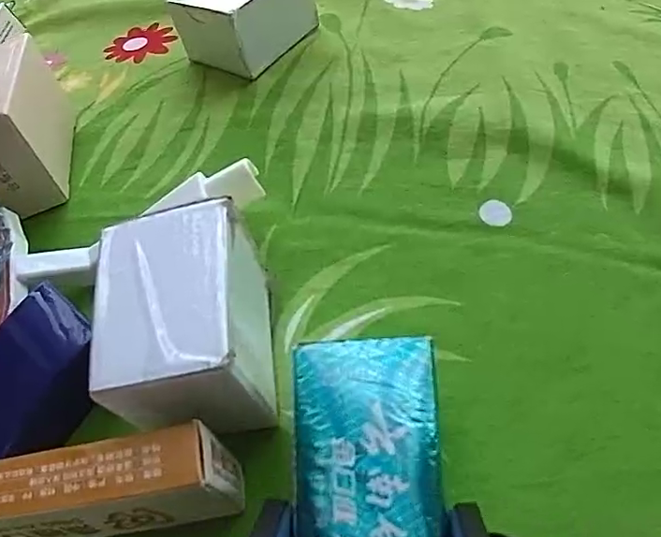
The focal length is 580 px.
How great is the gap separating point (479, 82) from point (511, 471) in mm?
140

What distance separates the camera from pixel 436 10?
0.234 m

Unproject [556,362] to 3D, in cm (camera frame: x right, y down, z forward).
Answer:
(6.0, 2.4, 14.2)

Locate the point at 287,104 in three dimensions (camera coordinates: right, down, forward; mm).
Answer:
(-16, -62, 209)

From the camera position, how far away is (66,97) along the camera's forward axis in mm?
220

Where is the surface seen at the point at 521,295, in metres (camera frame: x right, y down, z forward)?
(0.053, 0.006, 0.154)

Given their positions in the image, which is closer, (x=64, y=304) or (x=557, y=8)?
(x=64, y=304)

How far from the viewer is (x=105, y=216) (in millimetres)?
195

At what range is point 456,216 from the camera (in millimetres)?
171

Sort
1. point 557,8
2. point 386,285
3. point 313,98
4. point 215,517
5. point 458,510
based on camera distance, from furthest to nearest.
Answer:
point 557,8, point 313,98, point 386,285, point 215,517, point 458,510

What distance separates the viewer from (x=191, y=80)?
0.229m

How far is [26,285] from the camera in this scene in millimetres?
165

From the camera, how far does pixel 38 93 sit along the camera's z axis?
19.1 centimetres

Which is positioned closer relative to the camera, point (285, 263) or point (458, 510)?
point (458, 510)

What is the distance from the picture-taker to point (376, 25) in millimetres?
231

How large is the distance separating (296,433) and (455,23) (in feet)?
0.614

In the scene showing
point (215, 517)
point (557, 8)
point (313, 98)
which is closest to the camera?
point (215, 517)

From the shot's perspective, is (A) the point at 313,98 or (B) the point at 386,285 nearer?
(B) the point at 386,285

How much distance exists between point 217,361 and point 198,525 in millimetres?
52

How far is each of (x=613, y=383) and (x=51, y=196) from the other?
197 mm

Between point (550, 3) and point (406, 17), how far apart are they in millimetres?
68

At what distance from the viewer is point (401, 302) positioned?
0.158m

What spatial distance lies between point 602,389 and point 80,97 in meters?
0.238
